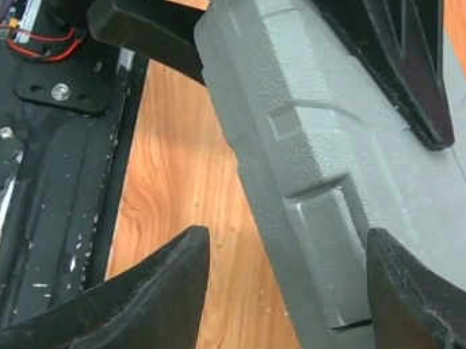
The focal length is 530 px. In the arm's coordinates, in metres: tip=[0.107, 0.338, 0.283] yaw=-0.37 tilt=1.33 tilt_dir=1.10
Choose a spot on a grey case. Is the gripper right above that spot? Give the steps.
Grey case: pixel (335, 167)
Where the gripper would land: (262, 260)
Offset right in the image ≈ 0.014 m
Offset up in the image ≈ 0.023 m
Image right, in the arm's axes = (cos(yaw), sin(yaw)) = (cos(-0.37), sin(-0.37)) = (0.932, -0.362)
Image up, in the arm's axes = (-sin(yaw), cos(yaw)) = (0.362, 0.932)
Move = offset right · image right + offset up · image up = 0.014 · (0.932, -0.362) + 0.023 · (0.362, 0.932) = (0.021, 0.016) m
Target = tip + move = (0.107, 0.338) + (0.021, 0.016) = (0.128, 0.354) m
Length of the move = √(0.021² + 0.016²) = 0.026 m
Lined up (within 0.02 m)? 0.026 ≥ 0.02, so no
